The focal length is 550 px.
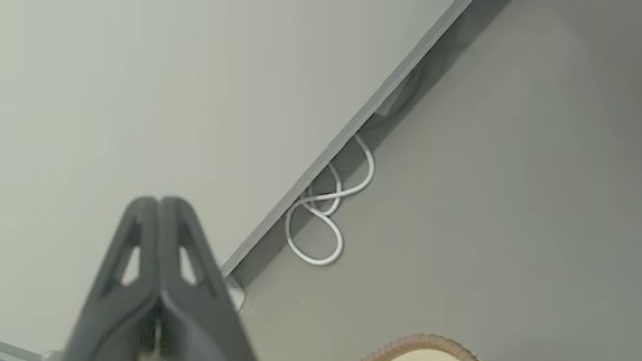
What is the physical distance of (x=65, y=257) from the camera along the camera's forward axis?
0.790 meters

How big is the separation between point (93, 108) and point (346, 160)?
0.409m

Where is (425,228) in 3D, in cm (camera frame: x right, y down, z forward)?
(12.4, 5.9, 74.4)

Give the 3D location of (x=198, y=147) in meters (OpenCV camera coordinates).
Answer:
(-0.168, -0.047, 0.757)

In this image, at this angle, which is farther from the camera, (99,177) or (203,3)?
(99,177)

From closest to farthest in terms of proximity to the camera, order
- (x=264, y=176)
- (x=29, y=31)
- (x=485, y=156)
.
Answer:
1. (x=29, y=31)
2. (x=485, y=156)
3. (x=264, y=176)

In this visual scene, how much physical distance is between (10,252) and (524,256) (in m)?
0.681

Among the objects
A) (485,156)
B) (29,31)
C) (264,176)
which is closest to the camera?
(29,31)

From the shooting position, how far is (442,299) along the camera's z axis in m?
0.681

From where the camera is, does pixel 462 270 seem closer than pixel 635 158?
No

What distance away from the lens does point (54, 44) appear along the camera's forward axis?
60.8 centimetres

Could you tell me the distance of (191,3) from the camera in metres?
0.642

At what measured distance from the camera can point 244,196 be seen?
32.69 inches

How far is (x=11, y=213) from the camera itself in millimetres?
716

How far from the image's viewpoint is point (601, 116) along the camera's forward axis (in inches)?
25.39

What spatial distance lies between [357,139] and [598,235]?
0.389m

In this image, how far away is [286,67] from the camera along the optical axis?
2.399ft

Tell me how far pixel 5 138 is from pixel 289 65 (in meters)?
0.391

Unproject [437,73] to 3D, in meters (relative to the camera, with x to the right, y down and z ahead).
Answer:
(0.158, -0.152, 0.850)

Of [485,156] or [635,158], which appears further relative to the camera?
[485,156]

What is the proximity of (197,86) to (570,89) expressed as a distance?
42.2 centimetres

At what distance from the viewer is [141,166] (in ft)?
2.438

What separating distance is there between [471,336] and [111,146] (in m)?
0.488
